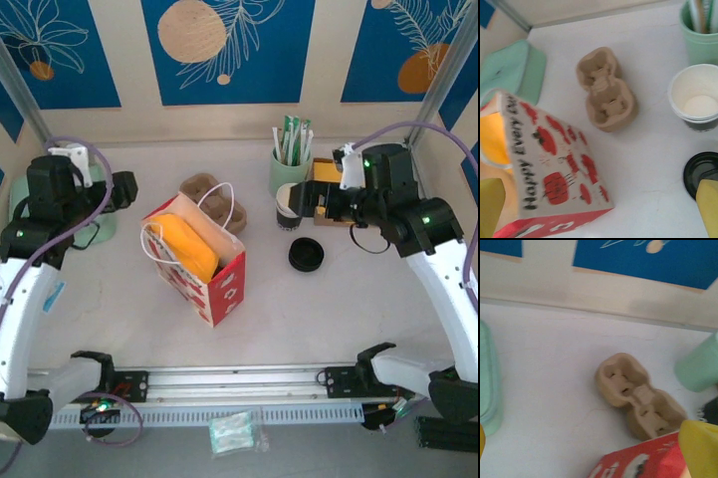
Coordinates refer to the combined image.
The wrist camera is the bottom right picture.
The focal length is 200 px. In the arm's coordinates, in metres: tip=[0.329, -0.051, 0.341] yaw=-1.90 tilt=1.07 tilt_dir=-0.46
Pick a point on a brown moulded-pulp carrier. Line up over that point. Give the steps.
Brown moulded-pulp carrier: pixel (639, 398)
Going straight down, the gripper lands at: (540, 476)
Error right in the image: about 0.180 m
Error up in the image: about 0.132 m
Image right, in the arm's axes = (cos(yaw), sin(yaw)) = (cos(-1.90), sin(-1.90)) = (-0.323, -0.946)
Image up, in the arm's axes = (-sin(yaw), cos(yaw)) = (0.946, -0.323)
Move = error right * image right + error up * image up = 0.180 * (-0.323, -0.946) + 0.132 * (0.946, -0.323) = (0.067, -0.213) m
Target = tip + move = (0.329, -0.051) + (0.067, -0.213) = (0.396, -0.264) m
Distance to move = sqrt(0.067^2 + (-0.213)^2) = 0.223 m
Already lined up (within 0.02 m)? 0.223 >= 0.02, so no
